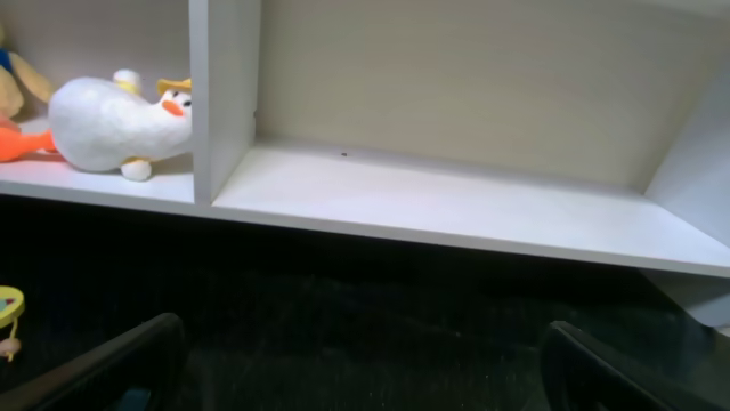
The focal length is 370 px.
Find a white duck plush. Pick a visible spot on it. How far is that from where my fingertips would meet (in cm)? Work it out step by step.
Where the fingertips would meet: pixel (364, 324), depth ≈ 9.9 cm
White duck plush: pixel (118, 131), depth ≈ 29.3 cm
Forward = object depth - fingertip depth = 29.3 - 9.9 = 19.4 cm
Right of the fingertips ≈ -19.4 cm
Down from the fingertips ≈ -9.1 cm
Total distance = sqrt(forward^2 + right^2 + down^2) = sqrt(19.4^2 + (-19.4)^2 + (-9.1)^2) = 28.9 cm
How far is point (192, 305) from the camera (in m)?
0.334
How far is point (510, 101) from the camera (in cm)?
47.7
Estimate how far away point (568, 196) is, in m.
0.466
